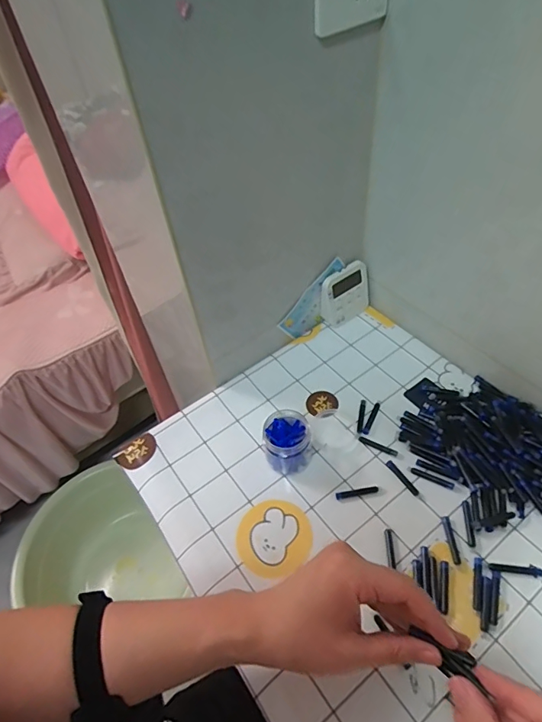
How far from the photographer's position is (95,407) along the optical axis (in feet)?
3.58

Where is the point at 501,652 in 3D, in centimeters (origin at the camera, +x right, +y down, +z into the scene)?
(20.0, 25.4, 39.1)

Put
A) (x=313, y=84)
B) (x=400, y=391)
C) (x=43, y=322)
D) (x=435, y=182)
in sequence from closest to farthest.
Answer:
(x=313, y=84)
(x=435, y=182)
(x=400, y=391)
(x=43, y=322)

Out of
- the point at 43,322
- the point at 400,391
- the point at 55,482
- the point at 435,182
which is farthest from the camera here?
the point at 55,482

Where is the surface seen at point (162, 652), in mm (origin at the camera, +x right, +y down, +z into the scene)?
(-77, 206, 319)

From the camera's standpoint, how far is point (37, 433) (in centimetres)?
105.0

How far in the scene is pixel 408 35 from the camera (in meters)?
0.43

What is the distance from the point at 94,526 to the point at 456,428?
100.9 cm

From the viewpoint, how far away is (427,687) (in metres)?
0.38

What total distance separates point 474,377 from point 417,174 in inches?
10.33

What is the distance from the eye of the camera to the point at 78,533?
3.785 ft

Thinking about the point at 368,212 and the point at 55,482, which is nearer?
the point at 368,212

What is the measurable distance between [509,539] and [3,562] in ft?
4.13

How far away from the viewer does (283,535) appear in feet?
1.54

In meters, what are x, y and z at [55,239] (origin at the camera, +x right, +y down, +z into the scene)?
(-0.548, -0.310, 1.143)

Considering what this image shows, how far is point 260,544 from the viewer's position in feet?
1.52

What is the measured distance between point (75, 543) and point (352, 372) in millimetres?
938

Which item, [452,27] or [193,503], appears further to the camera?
[193,503]

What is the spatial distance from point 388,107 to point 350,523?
1.479ft

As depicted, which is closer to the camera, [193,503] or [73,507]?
[193,503]

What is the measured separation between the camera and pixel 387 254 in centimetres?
61.2

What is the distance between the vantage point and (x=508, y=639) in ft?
1.31

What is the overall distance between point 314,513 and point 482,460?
0.635 feet
